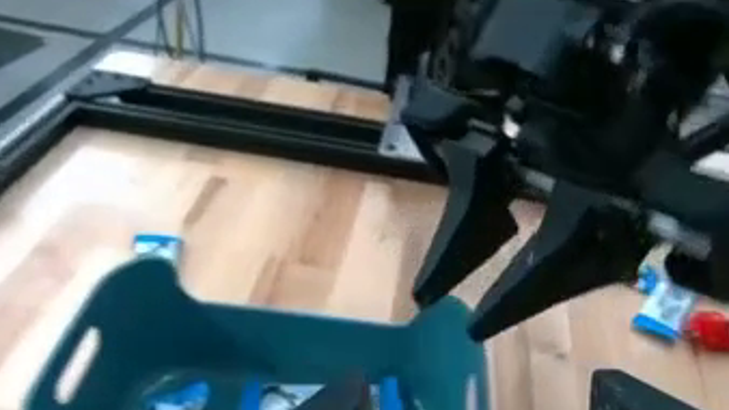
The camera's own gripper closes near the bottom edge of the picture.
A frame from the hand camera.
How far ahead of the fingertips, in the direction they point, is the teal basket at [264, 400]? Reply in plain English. 25.5 cm or so.
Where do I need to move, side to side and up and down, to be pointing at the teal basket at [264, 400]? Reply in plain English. That's 10.0 cm to the left and 14.8 cm down.
